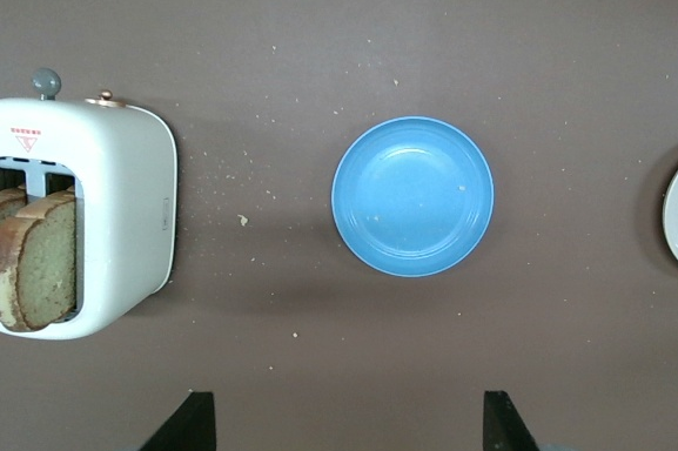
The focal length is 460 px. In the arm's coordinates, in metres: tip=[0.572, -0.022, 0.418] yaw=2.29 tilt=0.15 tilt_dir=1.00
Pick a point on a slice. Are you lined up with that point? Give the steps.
Slice: pixel (38, 240)
Spot straight below the gripper: (357, 200)
Gap right in the picture: about -0.252 m
Gap up in the picture: about 0.012 m (as if seen from straight overhead; perspective puts the point's pixel below the landing spot)
Picture right, in the arm's axes = (cos(yaw), sin(yaw)) = (cos(2.29), sin(2.29)) = (-0.659, 0.752)
Picture up, in the arm's axes = (-sin(yaw), cos(yaw)) = (-0.752, -0.659)
Move = gap right * picture right + gap up * picture up = -0.252 * (-0.659, 0.752) + 0.012 * (-0.752, -0.659) = (0.157, -0.197) m
Goal = tip + move = (0.572, -0.022) + (0.157, -0.197) = (0.729, -0.219) m
Length of the move = sqrt(0.157^2 + (-0.197)^2) = 0.252 m
Lined up (within 0.02 m)? 0.252 >= 0.02, so no
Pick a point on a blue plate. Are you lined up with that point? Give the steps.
Blue plate: pixel (414, 182)
Spot straight below the gripper: (357, 200)
Gap right in the picture: about 0.072 m
Gap up in the picture: about 0.020 m
Picture right, in the arm's axes = (cos(yaw), sin(yaw)) = (cos(2.29), sin(2.29)) = (-0.659, 0.752)
Picture up, in the arm's axes = (-sin(yaw), cos(yaw)) = (-0.752, -0.659)
Move = gap right * picture right + gap up * picture up = 0.072 * (-0.659, 0.752) + 0.020 * (-0.752, -0.659) = (-0.062, 0.041) m
Goal = tip + move = (0.572, -0.022) + (-0.062, 0.041) = (0.510, 0.019) m
Length of the move = sqrt((-0.062)^2 + 0.041^2) = 0.074 m
Lined up (within 0.02 m)? 0.074 >= 0.02, so no
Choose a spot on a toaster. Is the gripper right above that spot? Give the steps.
Toaster: pixel (102, 147)
Spot straight below the gripper: (357, 200)
Gap right in the picture: about -0.220 m
Gap up in the picture: about 0.080 m
Picture right, in the arm's axes = (cos(yaw), sin(yaw)) = (cos(2.29), sin(2.29)) = (-0.659, 0.752)
Picture up, in the arm's axes = (-sin(yaw), cos(yaw)) = (-0.752, -0.659)
Move = gap right * picture right + gap up * picture up = -0.220 * (-0.659, 0.752) + 0.080 * (-0.752, -0.659) = (0.085, -0.218) m
Goal = tip + move = (0.572, -0.022) + (0.085, -0.218) = (0.657, -0.240) m
Length of the move = sqrt(0.085^2 + (-0.218)^2) = 0.234 m
Lined up (within 0.02 m)? 0.234 >= 0.02, so no
